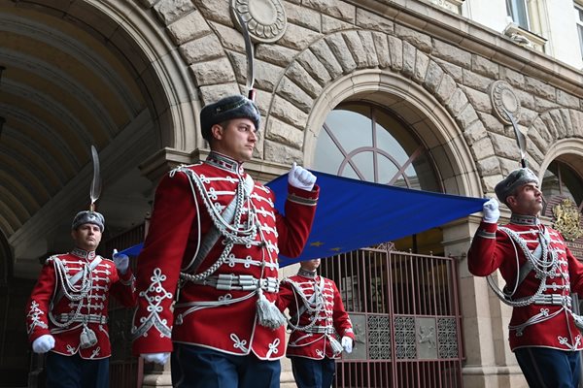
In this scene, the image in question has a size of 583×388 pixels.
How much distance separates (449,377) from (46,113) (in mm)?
7459

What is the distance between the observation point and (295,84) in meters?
7.39

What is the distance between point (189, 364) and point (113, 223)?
8.70 metres

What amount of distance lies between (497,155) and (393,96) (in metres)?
1.97

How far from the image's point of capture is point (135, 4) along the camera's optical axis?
659 cm

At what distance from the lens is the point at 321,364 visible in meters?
5.99

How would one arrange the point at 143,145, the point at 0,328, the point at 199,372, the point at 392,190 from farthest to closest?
the point at 0,328, the point at 143,145, the point at 392,190, the point at 199,372

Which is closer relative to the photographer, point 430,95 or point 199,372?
point 199,372

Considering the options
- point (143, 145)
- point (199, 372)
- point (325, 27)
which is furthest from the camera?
point (143, 145)

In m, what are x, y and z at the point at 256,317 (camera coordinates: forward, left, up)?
(2.62, 0.15, -0.51)

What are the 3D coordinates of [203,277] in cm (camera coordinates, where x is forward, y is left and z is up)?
(265, 37, -35)

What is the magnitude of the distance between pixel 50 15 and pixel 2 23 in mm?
1290

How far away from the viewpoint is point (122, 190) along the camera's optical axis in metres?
10.7

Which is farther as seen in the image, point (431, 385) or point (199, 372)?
point (431, 385)

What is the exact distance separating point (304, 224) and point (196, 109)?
3843mm

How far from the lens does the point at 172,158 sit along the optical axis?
6.34 m

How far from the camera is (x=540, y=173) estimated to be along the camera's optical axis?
32.6ft

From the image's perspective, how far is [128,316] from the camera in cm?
731

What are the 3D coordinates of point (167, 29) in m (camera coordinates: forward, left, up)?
(6.70, 1.30, 1.73)

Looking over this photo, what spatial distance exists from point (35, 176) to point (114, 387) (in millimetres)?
6616

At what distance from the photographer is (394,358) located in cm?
782

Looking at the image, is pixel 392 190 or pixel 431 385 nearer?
pixel 392 190

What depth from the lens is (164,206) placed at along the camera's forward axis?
107 inches
